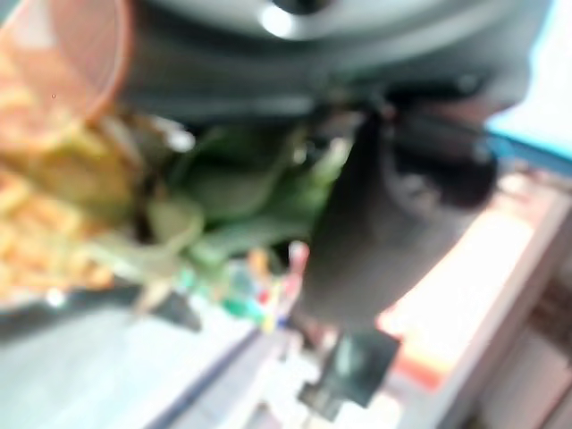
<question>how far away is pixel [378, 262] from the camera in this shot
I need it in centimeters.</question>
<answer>6.7cm</answer>
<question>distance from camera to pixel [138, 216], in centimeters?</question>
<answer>9.8cm</answer>
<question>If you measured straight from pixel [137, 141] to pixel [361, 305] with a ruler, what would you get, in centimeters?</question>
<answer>9.5cm</answer>
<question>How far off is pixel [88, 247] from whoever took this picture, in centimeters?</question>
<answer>9.3cm</answer>
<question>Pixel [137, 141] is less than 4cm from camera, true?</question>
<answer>no</answer>
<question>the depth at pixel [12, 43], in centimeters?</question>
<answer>8.5cm</answer>
